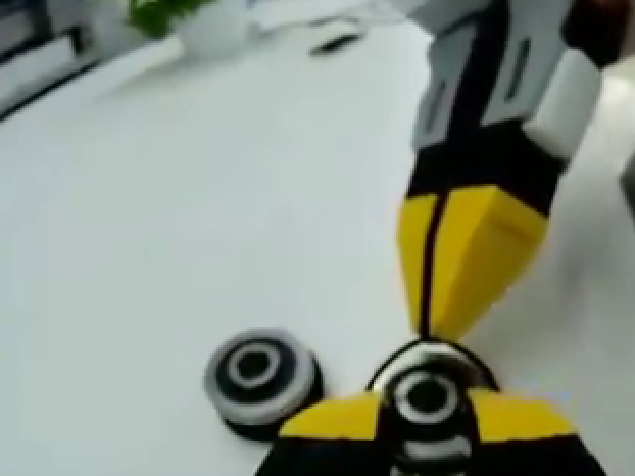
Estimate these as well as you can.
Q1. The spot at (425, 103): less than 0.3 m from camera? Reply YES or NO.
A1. YES

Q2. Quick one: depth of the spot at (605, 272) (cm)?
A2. 16.8 cm

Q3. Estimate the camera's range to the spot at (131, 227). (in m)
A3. 0.291 m

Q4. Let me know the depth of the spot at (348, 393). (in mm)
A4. 156 mm

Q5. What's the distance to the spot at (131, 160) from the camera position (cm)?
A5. 39.9 cm

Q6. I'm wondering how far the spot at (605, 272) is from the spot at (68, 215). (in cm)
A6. 38.7 cm

